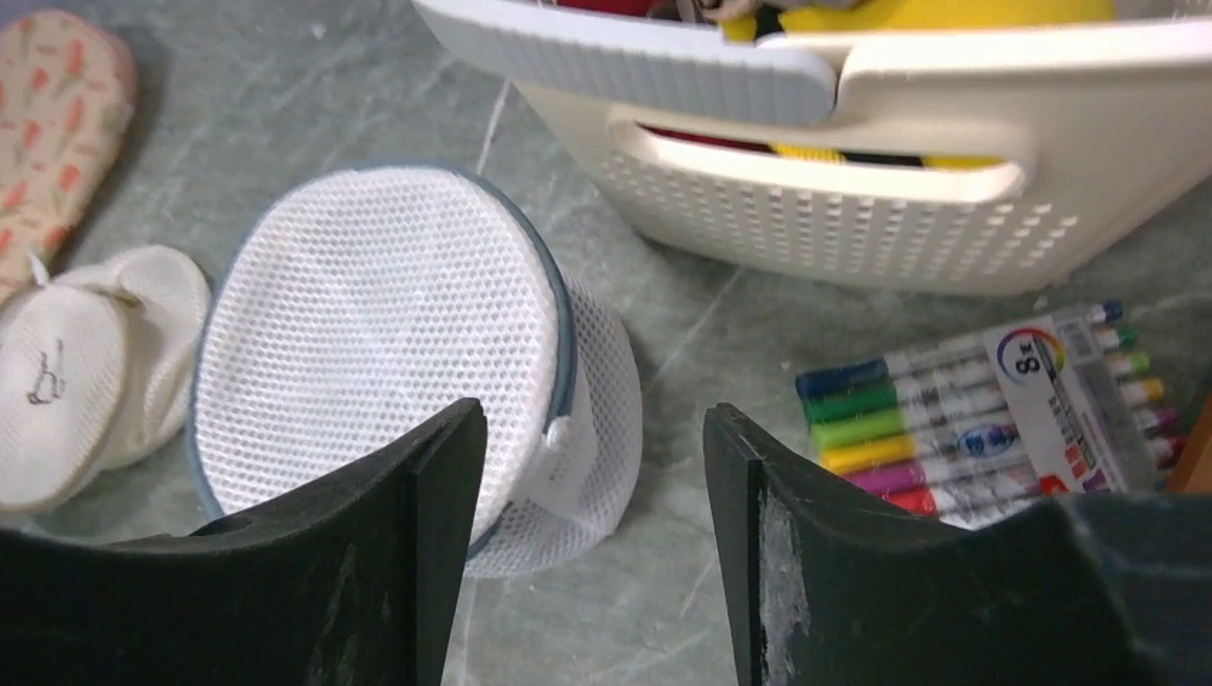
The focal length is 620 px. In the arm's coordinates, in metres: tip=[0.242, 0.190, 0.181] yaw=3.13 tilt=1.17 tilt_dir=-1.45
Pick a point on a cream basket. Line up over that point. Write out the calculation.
Cream basket: at (1079, 100)
Going straight down, the gripper lands at: (708, 470)
Gap right in the picture ≈ 0.112 m
Gap up in the picture ≈ 0.064 m
Picture right, in the arm's axes = (cos(yaw), sin(yaw)) = (cos(3.13), sin(3.13)) = (-1.000, 0.012)
Picture up, in the arm's axes = (-sin(yaw), cos(yaw)) = (-0.012, -1.000)
Move = gap right * picture right + gap up * picture up = 0.112 * (-1.000, 0.012) + 0.064 * (-0.012, -1.000) = (-0.113, -0.063) m
New position = tip + move = (0.242, 0.190) + (-0.113, -0.063) = (0.129, 0.127) m
Length of the move = sqrt((-0.113)^2 + (-0.063)^2) = 0.129 m
Lined up already (within 0.02 m)? 0.129 >= 0.02, so no
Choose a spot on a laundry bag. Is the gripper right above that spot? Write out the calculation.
Laundry bag: at (402, 306)
Going straight down, the gripper lands at: (708, 470)
Gap right in the picture ≈ -0.095 m
Gap up in the picture ≈ 0.054 m
Picture right, in the arm's axes = (cos(yaw), sin(yaw)) = (cos(3.13), sin(3.13)) = (-1.000, 0.012)
Picture up, in the arm's axes = (-sin(yaw), cos(yaw)) = (-0.012, -1.000)
Move = gap right * picture right + gap up * picture up = -0.095 * (-1.000, 0.012) + 0.054 * (-0.012, -1.000) = (0.094, -0.055) m
New position = tip + move = (0.242, 0.190) + (0.094, -0.055) = (0.336, 0.135) m
Length of the move = sqrt(0.094^2 + (-0.055)^2) = 0.109 m
Lined up (within 0.02 m)? 0.109 >= 0.02, so no
